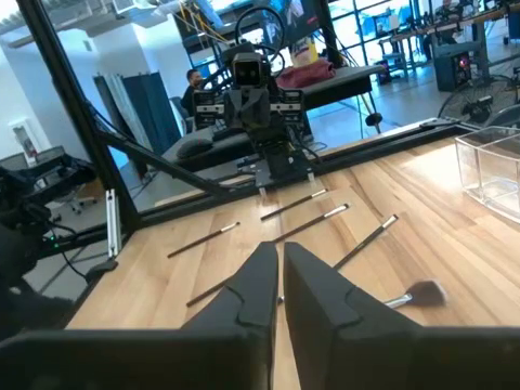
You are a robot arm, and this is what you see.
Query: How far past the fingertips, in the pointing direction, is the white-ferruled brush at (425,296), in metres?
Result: 0.19
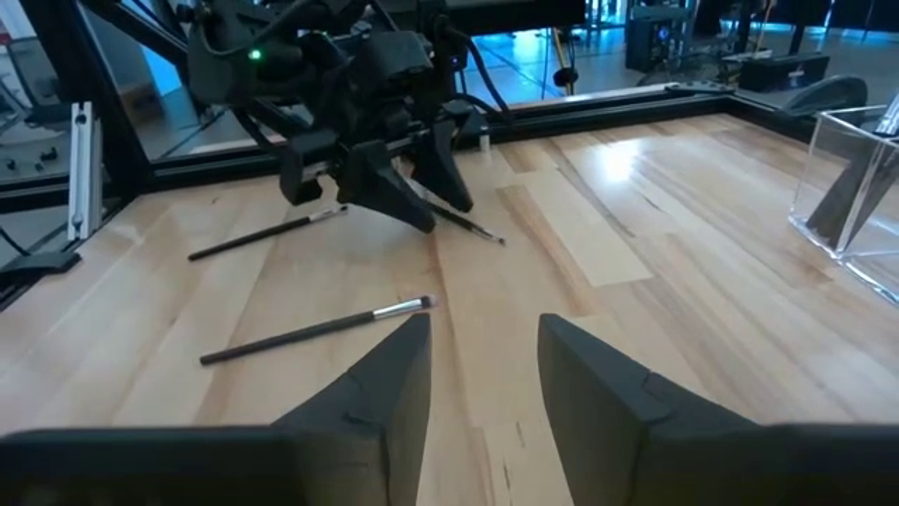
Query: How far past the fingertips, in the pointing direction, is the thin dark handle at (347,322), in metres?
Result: 0.16
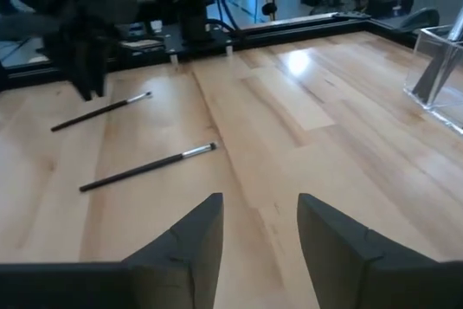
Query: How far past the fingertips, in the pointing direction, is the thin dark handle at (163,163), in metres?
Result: 0.18
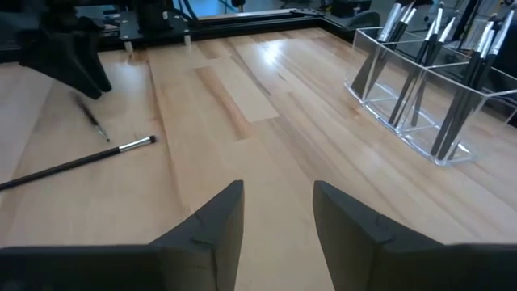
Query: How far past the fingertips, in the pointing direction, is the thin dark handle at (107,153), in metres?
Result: 0.14
